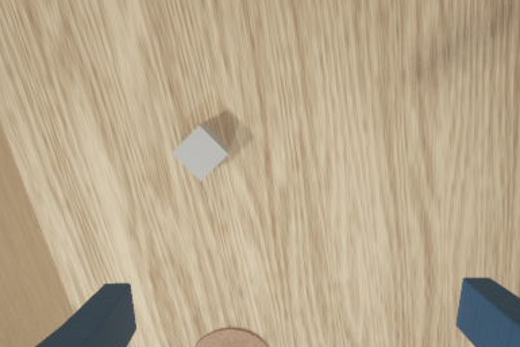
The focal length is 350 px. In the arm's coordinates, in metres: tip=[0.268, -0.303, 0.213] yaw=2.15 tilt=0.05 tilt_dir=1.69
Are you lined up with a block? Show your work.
Block: at (201, 151)
Where the gripper would land: (261, 168)
Offset right in the picture ≈ -0.052 m
Offset up in the picture ≈ 0.022 m
Picture right, in the arm's axes = (cos(yaw), sin(yaw)) = (cos(2.15), sin(2.15)) = (-0.547, 0.837)
Picture up, in the arm's axes = (-sin(yaw), cos(yaw)) = (-0.837, -0.547)
Move = offset right × picture right + offset up × picture up = -0.052 × (-0.547, 0.837) + 0.022 × (-0.837, -0.547) = (0.010, -0.056) m
Target = tip + move = (0.268, -0.303) + (0.010, -0.056) = (0.278, -0.359) m
Distance to move = √(0.010² + (-0.056)²) = 0.057 m
Lined up (within 0.02 m)? 0.057 ≥ 0.02, so no
